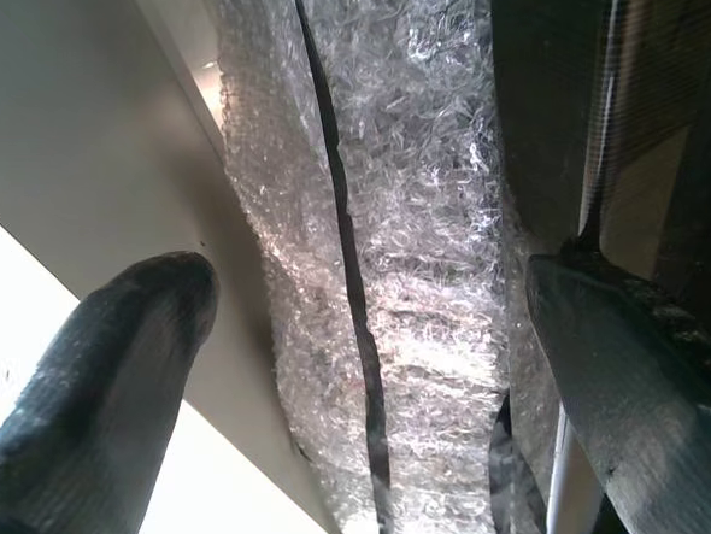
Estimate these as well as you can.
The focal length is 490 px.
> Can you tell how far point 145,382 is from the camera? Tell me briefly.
Estimated at 0.067 metres.
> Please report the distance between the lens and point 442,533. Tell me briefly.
Around 0.245 metres.
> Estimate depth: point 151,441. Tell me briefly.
It's roughly 0.071 metres from the lens.
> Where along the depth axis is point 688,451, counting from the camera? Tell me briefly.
Looks like 0.058 metres.
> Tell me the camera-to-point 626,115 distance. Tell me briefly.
Depth: 0.075 metres.
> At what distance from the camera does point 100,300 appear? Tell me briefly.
Estimated at 0.070 metres.
